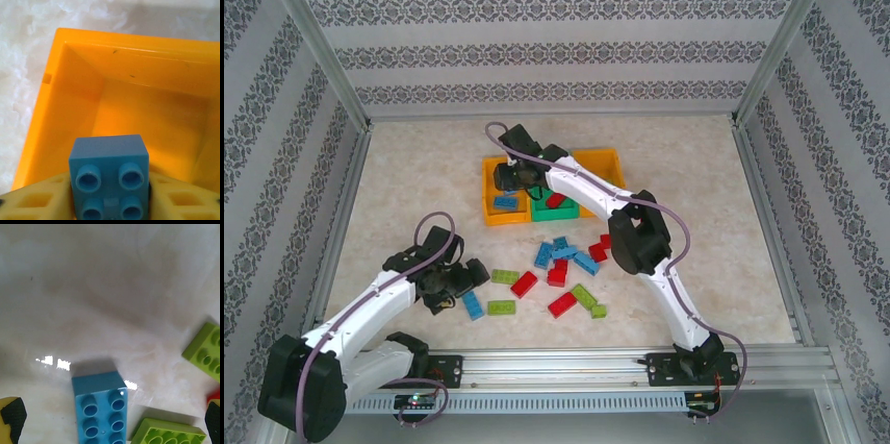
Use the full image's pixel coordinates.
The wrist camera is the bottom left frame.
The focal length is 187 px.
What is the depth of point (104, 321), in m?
0.11
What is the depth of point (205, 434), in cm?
16.0
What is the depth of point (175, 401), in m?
0.15
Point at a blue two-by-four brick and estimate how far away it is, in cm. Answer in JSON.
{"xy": [101, 414], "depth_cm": 11.3}
